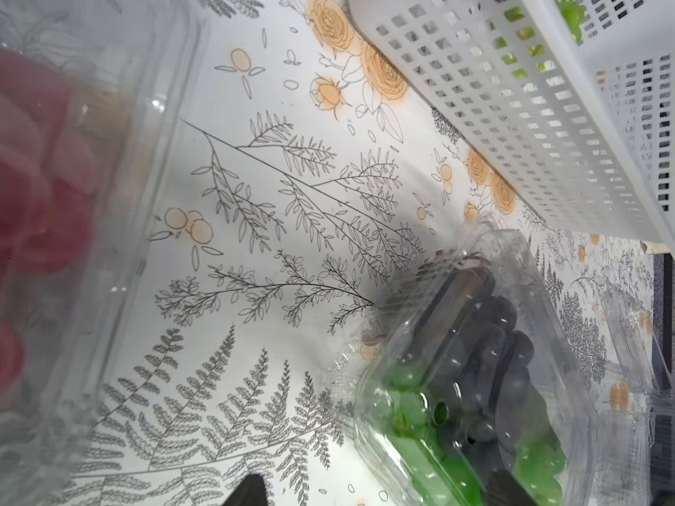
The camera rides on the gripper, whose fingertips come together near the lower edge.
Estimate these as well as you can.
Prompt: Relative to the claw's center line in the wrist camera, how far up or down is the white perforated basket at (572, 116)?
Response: up 6.9 centimetres

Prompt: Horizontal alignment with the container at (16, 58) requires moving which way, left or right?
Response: left

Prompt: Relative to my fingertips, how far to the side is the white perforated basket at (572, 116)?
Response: right 10.2 centimetres

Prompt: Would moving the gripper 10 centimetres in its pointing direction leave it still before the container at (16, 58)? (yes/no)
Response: no

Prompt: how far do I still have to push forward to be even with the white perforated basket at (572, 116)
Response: 14.2 centimetres

